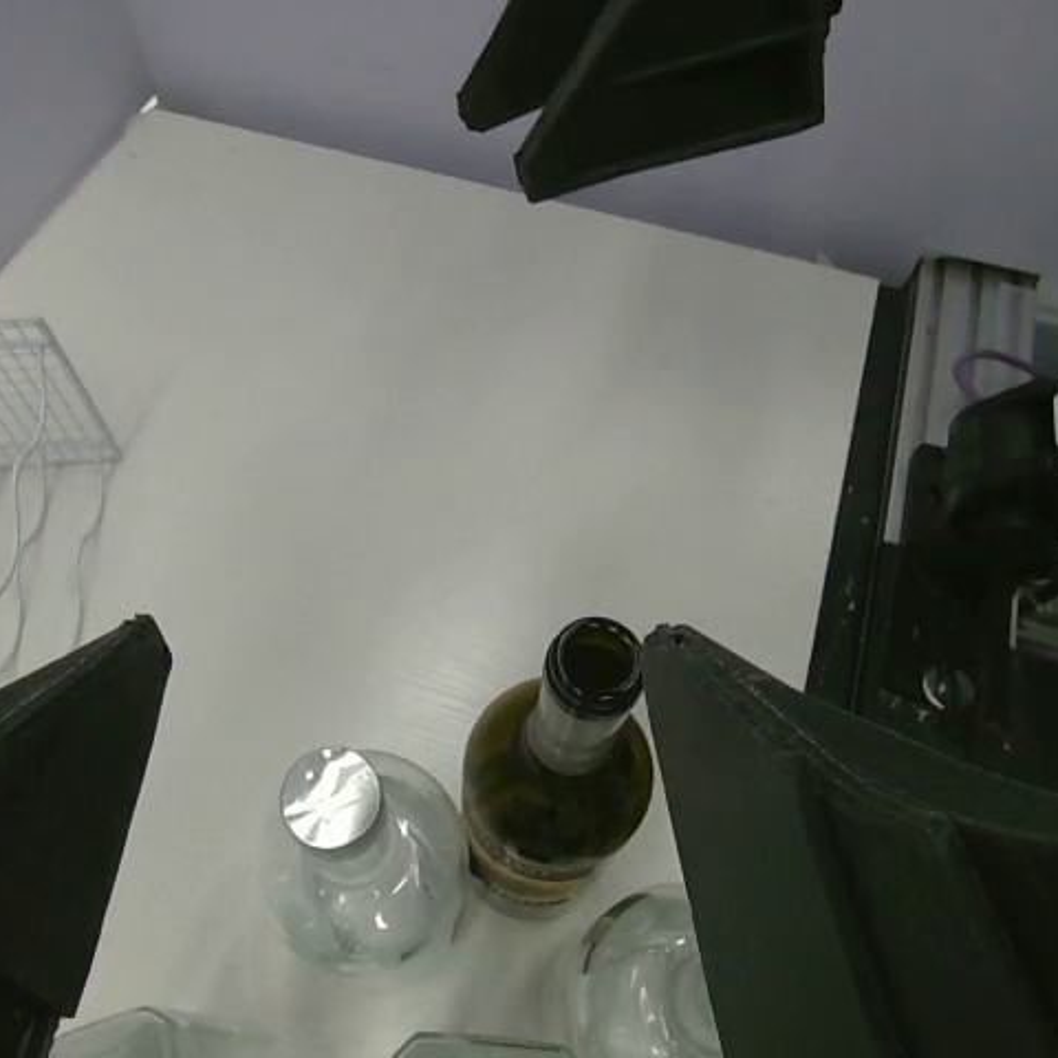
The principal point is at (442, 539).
**How is the bottle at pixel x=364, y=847 positioned relative to the camera? Give its x, y, z in m, where the axes are x right, y up, z backward.**
(-0.025, -0.101, -0.283)

